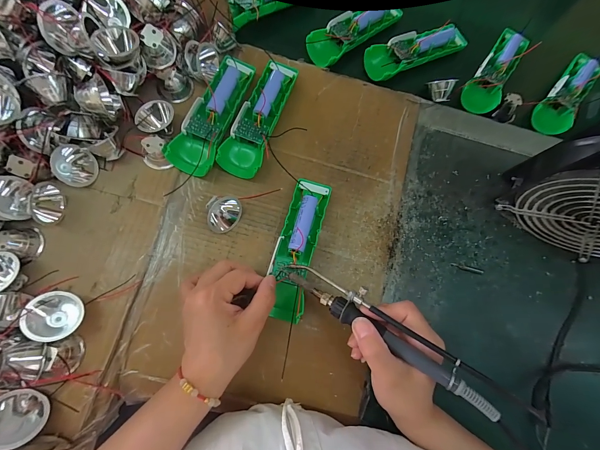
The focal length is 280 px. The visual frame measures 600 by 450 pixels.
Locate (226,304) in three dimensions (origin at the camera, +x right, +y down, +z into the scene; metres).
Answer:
(-0.064, 0.069, 0.241)

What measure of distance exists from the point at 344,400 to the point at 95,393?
249mm

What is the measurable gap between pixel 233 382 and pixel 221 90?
1.056ft

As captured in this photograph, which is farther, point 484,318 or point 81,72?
point 484,318

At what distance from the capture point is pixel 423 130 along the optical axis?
1.219 feet

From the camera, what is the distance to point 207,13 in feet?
1.036

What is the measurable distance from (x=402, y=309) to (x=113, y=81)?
364 mm

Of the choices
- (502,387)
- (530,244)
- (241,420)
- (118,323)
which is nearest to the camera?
(241,420)

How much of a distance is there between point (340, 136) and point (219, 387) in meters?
0.304

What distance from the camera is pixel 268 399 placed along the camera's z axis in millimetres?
292

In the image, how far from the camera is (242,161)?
333mm

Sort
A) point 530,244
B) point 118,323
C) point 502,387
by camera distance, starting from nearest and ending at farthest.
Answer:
1. point 118,323
2. point 502,387
3. point 530,244

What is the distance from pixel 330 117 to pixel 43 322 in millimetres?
376

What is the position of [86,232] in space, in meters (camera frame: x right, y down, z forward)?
(-0.228, 0.009, 0.298)

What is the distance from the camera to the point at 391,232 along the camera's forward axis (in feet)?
1.127

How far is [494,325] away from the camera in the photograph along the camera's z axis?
33.7 centimetres

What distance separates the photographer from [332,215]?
342 millimetres

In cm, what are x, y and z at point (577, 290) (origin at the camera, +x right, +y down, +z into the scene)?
(33.3, 7.8, 33.7)

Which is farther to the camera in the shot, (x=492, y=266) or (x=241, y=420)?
(x=492, y=266)

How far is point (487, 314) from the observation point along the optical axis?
1.114 feet

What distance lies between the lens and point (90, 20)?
0.261m

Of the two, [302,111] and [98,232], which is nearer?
[98,232]

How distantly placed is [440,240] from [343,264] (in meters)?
0.128
